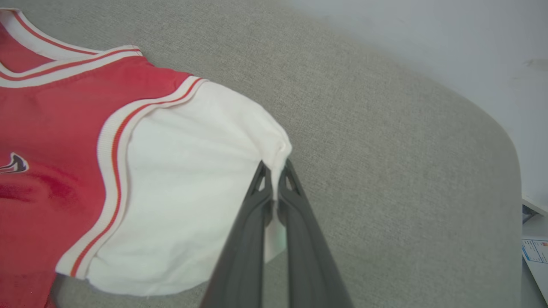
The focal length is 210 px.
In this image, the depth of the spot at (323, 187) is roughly 18.9cm.
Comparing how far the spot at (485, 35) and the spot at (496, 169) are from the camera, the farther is the spot at (485, 35).
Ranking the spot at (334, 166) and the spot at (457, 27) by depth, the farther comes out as the spot at (457, 27).
